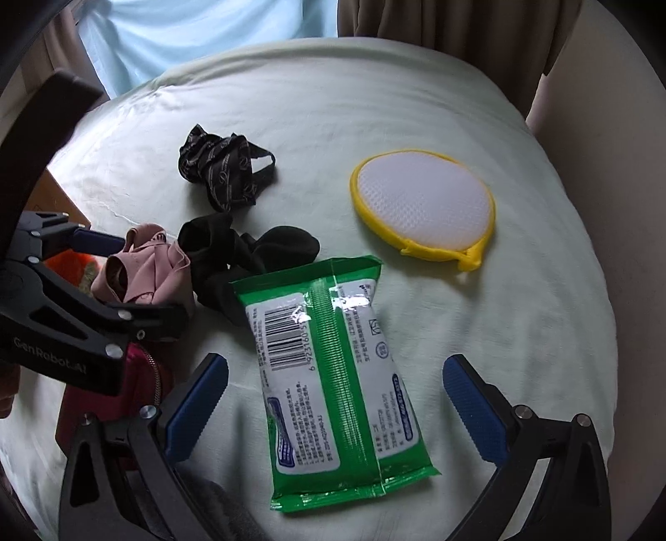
Input: which is deeper the pale green sheet seen at <520, 333> or pixel <401, 417>
Output: The pale green sheet seen at <520, 333>.
Input: How far off is the black scrunchie seen at <246, 254> from whoever took this picture? Round it.
Output: 13cm.
Input: Kindly provide the distance between the black scrunchie seen at <246, 254> and the pale green sheet seen at <520, 333>. Round it.
Output: 17cm.
Input: what is distance between pixel <516, 326> and pixel <398, 274>
Round it.
Output: 8cm.
Input: Depth comparison between pixel <261, 183> and pixel <414, 234>: which is farther?
Output: Pixel <261, 183>.
Input: distance camera pixel <516, 326>
Round it.
Output: 12cm.
Input: What depth does the camera see pixel <413, 338> at? Round it.
Output: 12cm.
Input: How far does the camera sit from pixel <252, 229>? Round it.
Output: 16cm.
